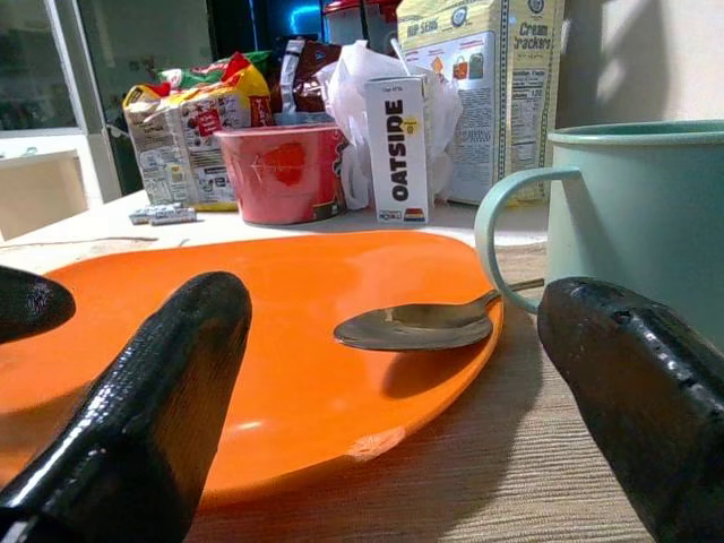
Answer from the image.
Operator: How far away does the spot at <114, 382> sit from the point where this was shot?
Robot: From the viewpoint of this photo, the spot at <114, 382> is 2.4 in away.
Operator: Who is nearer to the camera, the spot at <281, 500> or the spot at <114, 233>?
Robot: Of the spot at <281, 500> and the spot at <114, 233>, the one in front from the camera's view is the spot at <281, 500>.
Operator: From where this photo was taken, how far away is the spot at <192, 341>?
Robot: The camera is separated from the spot at <192, 341> by 2.8 in.
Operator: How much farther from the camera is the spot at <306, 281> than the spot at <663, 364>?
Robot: Along the optical axis, the spot at <306, 281> is offset behind the spot at <663, 364> by 7.2 in.
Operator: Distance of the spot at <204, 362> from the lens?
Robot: The estimated depth of the spot at <204, 362> from the camera is 2.9 in.
